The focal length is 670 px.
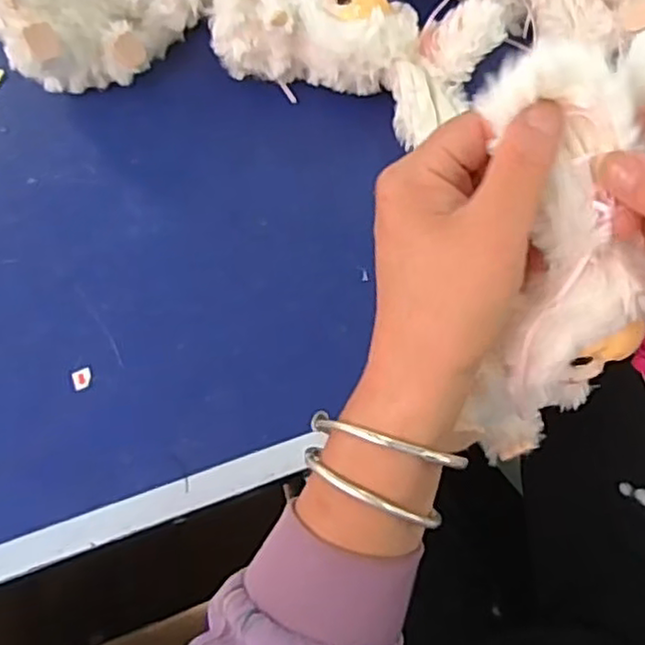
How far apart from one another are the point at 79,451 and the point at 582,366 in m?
0.292

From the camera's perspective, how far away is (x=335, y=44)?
0.460 meters

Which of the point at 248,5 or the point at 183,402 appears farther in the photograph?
the point at 248,5

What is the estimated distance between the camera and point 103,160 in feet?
1.701

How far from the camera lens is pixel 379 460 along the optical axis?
27.5 centimetres

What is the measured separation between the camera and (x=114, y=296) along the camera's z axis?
0.464m

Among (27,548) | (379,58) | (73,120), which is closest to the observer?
(27,548)

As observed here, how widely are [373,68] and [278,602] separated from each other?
1.153 ft

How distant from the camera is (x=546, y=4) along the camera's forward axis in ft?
1.615

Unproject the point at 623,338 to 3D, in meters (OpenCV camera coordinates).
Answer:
(0.140, 0.008, 0.295)

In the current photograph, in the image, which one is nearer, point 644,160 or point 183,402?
point 644,160

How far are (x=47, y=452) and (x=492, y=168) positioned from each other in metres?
0.316

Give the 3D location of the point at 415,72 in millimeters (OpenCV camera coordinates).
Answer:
(69, -184, 472)

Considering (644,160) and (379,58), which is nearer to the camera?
(644,160)

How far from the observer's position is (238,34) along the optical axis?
18.95 inches

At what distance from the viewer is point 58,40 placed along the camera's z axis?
0.482 m

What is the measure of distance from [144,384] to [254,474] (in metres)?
0.088

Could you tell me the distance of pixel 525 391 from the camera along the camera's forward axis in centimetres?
30.7

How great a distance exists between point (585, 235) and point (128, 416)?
291mm

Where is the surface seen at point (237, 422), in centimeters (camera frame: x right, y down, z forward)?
(-4.9, 5.9, 42.6)

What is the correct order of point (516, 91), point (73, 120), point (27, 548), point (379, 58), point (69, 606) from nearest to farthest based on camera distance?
point (516, 91), point (27, 548), point (379, 58), point (73, 120), point (69, 606)

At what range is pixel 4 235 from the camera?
0.498 metres

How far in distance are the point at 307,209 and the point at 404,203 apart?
8.68 inches
